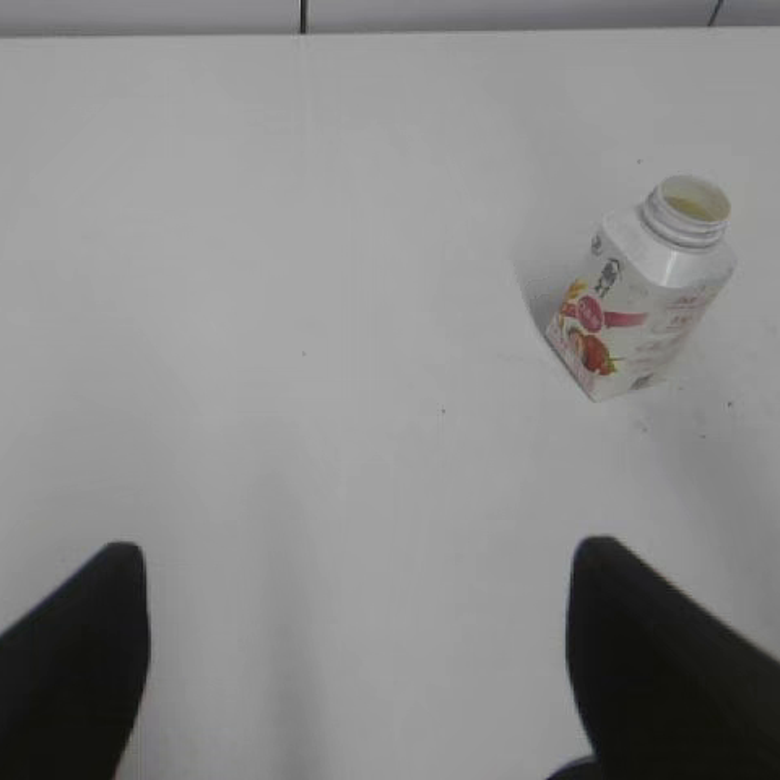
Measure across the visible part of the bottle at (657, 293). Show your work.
Physical span ~ 6.0 cm
Edge pixels: (590, 250), (697, 320)
Apparent span = sqrt((697 - 590)**2 + (320 - 250)**2) = 128 px
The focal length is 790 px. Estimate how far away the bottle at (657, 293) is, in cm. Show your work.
Depth = focal length * physical span / apparent span = 790 * 6.0 / 128 = 37.0 cm
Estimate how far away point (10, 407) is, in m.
0.403
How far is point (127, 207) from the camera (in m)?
0.500
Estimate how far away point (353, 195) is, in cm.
51.7
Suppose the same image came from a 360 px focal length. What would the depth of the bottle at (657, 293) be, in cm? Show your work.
Depth = focal length * physical span / apparent span = 360 * 6.0 / 128 = 16.9 cm
